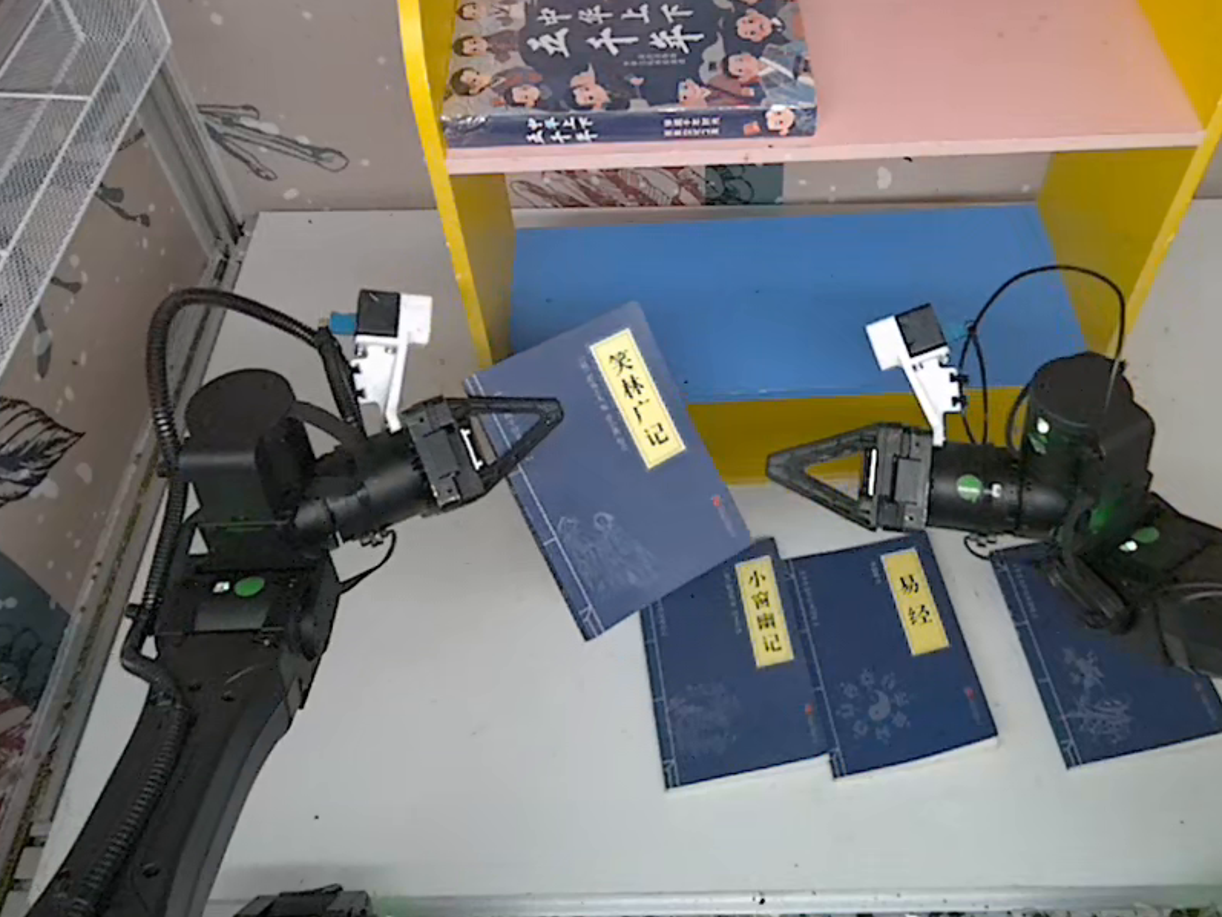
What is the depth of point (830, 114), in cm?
72.4
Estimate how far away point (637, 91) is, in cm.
70.2
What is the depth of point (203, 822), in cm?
55.6
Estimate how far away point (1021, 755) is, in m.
0.856
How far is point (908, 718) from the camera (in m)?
0.863
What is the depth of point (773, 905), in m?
0.811
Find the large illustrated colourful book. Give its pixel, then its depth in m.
(578, 49), 0.729 m
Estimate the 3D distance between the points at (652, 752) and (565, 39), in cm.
53.7
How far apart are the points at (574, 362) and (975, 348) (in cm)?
26.6
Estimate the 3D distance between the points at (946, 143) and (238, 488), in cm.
46.8
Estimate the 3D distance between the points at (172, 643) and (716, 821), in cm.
44.7
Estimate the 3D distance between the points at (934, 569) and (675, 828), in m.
0.295
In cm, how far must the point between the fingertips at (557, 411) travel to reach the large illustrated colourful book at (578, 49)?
23.8
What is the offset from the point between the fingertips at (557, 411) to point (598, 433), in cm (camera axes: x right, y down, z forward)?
2.7, 1.5, 0.8
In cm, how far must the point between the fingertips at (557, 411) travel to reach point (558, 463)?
3.5
